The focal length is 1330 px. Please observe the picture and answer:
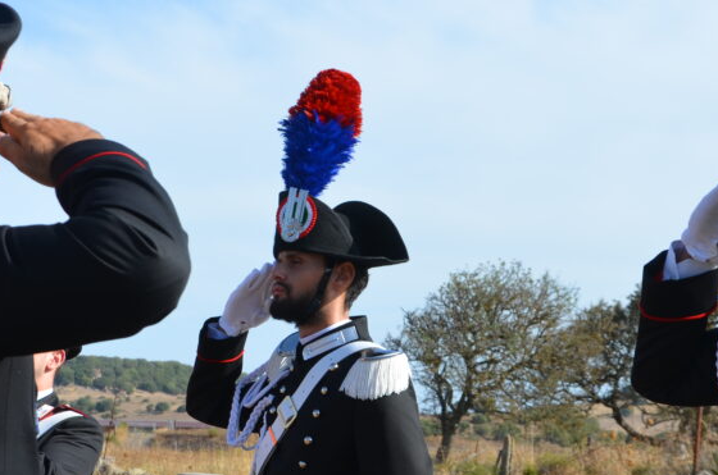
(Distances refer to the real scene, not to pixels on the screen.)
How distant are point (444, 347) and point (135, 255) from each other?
80.6 ft

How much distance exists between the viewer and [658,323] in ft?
11.6

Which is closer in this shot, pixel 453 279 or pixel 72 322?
pixel 72 322

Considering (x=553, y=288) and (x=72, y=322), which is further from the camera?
(x=553, y=288)

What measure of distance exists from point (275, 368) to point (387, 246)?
2.26 feet

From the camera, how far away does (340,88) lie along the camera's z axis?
18.4 ft

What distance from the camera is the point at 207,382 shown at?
5762mm

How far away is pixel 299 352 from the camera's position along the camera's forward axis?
515 cm

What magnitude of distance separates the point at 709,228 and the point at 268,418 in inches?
86.3

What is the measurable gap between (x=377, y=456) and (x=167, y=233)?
264 cm

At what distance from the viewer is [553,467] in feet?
60.6

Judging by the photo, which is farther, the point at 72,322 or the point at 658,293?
the point at 658,293

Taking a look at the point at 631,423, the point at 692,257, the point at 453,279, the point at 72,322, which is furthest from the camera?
the point at 631,423

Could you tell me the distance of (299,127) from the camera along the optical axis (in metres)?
5.52

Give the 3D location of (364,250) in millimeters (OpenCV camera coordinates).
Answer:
(25, 53, 5495)

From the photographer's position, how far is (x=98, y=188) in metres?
2.05

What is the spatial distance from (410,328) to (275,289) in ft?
70.3

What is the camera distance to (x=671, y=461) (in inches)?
722

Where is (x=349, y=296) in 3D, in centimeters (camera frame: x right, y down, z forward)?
(-4, 24, 544)

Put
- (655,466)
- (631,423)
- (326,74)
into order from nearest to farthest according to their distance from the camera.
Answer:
(326,74) → (655,466) → (631,423)

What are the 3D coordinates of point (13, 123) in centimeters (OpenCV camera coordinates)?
(-59, -19, 227)

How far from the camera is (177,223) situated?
2.06 metres

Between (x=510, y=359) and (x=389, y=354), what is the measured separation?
866 inches
